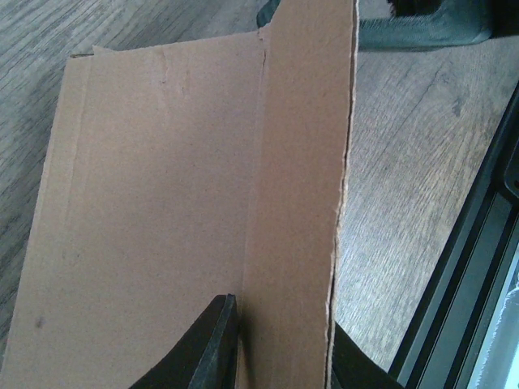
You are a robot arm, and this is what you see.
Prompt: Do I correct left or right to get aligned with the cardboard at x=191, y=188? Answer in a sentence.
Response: To line up with the cardboard at x=191, y=188, the gripper must shift left.

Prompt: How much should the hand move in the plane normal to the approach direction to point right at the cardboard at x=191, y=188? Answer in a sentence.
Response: The sideways and vertical offset from the gripper's axis to the cardboard at x=191, y=188 is 0.024 m left and 0.030 m up.

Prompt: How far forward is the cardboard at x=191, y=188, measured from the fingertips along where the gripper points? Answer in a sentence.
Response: The approach depth from the fingertips to the cardboard at x=191, y=188 is about 0.025 m.

